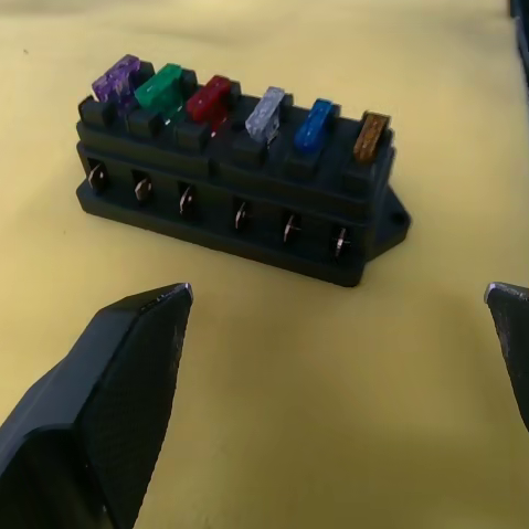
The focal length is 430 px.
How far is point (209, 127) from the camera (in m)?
0.125
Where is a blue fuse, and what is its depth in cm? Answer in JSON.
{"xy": [309, 139], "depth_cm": 11.8}
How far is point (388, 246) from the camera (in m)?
0.143
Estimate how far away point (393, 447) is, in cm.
10.2
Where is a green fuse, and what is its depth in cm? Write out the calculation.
Location: (159, 95)
Opposite edges: (152, 77), (179, 108)
Apparent size = √((179 − 152)² + (108 − 77)²) = 41 px
Physical size ≈ 1.2 cm
Distance = focal length × physical size / apparent size = 430 × 1.2 / 41 = 12.6 cm
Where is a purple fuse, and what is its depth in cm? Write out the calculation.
Location: (113, 87)
Opposite edges: (109, 69), (133, 95)
Apparent size = √((133 − 109)² + (95 − 69)²) = 35 px
Physical size ≈ 1.1 cm
Distance = focal length × physical size / apparent size = 430 × 1.1 / 35 = 13.5 cm
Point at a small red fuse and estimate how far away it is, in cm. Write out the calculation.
Location: (205, 106)
Opposite edges: (200, 89), (227, 116)
Apparent size = √((227 − 200)² + (116 − 89)²) = 38 px
Physical size ≈ 1.1 cm
Distance = focal length × physical size / apparent size = 430 × 1.1 / 38 = 12.4 cm
